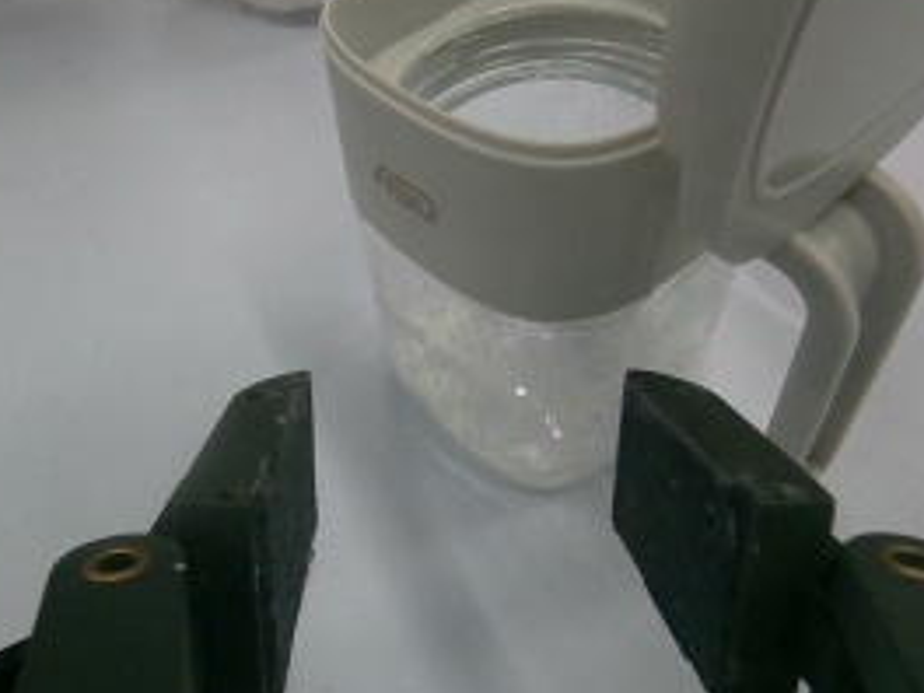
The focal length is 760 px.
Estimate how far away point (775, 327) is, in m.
0.209
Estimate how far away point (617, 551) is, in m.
0.178
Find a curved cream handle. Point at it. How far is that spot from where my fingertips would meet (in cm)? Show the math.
Where the fingertips would meet: at (468, 439), depth: about 11.2 cm
Curved cream handle: at (855, 260), depth: about 11.6 cm
Forward = object depth - fingertip depth = 11.6 - 11.2 = 0.4 cm
Right of the fingertips: about 6.0 cm
Down from the fingertips: about -2.7 cm
Total distance = sqrt(forward^2 + right^2 + down^2) = sqrt(0.4^2 + 6.0^2 + (-2.7)^2) = 6.6 cm
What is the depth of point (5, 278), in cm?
25.9
